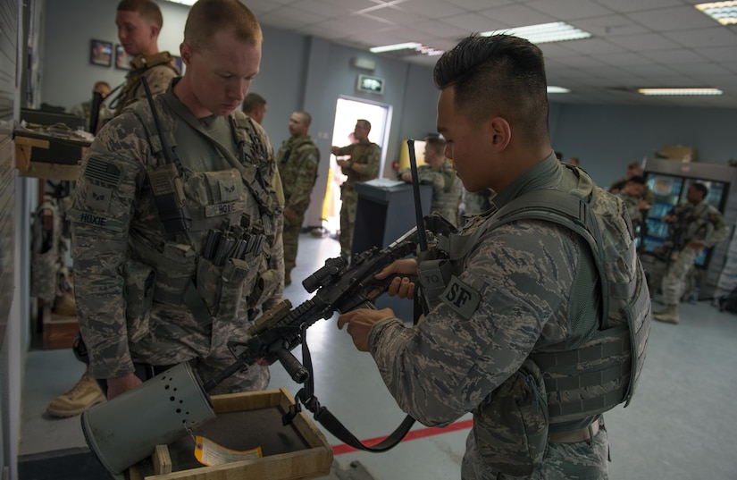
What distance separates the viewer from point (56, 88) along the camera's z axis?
640 cm

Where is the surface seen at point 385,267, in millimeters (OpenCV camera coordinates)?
(45, 74, 1336)

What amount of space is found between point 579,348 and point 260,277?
3.47 ft

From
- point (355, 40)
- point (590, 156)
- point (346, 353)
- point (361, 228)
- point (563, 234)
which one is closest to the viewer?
point (563, 234)

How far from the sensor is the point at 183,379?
1.11 metres

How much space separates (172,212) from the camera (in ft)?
4.50

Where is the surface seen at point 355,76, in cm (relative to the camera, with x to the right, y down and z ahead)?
(-24, -292, 889)

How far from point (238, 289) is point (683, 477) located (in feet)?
9.15

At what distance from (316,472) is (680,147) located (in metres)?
10.7

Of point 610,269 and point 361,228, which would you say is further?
point 361,228

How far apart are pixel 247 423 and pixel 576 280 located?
0.90 m

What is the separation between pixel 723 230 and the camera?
625cm

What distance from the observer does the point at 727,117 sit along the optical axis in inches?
368

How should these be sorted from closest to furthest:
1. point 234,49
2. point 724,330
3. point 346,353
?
point 234,49, point 346,353, point 724,330

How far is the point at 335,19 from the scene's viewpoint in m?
6.80

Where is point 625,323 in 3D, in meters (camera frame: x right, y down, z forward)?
(0.51, 0.16, 0.99)

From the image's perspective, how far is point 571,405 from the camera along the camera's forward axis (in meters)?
1.00

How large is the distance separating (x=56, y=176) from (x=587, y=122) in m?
12.2

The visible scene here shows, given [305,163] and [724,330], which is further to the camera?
[724,330]

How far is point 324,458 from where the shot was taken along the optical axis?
116 centimetres

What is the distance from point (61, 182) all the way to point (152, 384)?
424 cm

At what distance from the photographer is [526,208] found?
921mm

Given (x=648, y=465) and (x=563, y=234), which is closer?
(x=563, y=234)
